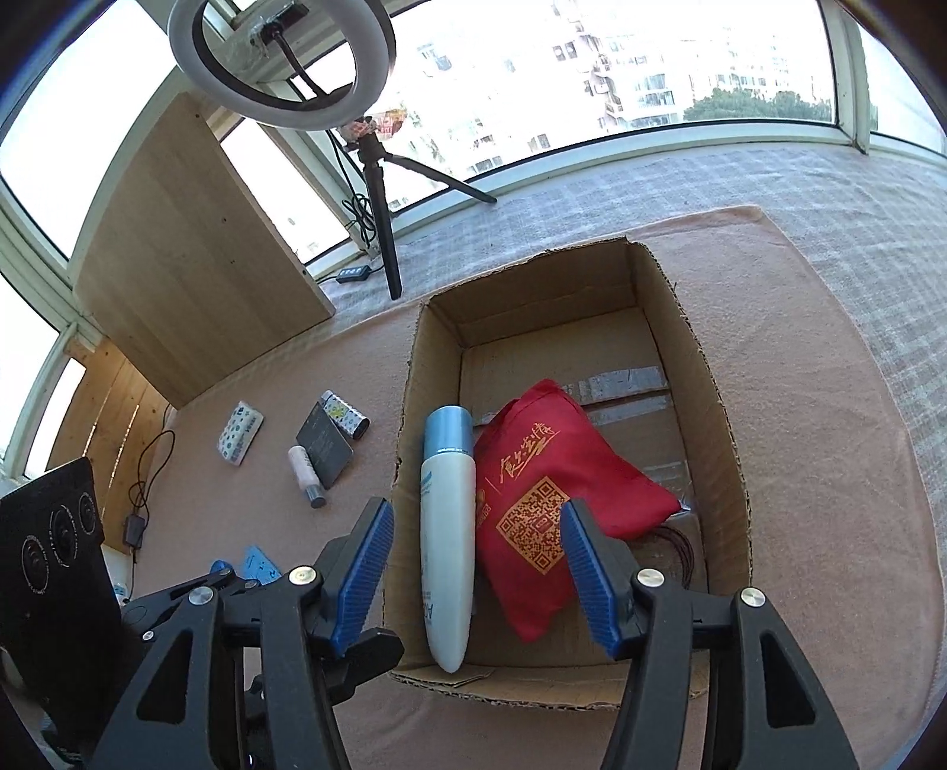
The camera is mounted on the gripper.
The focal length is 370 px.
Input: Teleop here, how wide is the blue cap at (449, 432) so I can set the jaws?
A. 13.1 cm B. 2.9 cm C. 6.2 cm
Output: B
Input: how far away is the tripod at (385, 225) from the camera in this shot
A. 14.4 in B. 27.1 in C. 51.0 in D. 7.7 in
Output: A
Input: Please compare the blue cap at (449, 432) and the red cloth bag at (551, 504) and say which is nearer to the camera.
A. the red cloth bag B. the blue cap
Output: A
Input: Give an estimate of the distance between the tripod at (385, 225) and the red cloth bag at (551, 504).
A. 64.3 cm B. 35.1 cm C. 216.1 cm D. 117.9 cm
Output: B
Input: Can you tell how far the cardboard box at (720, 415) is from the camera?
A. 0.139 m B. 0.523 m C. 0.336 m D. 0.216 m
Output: A
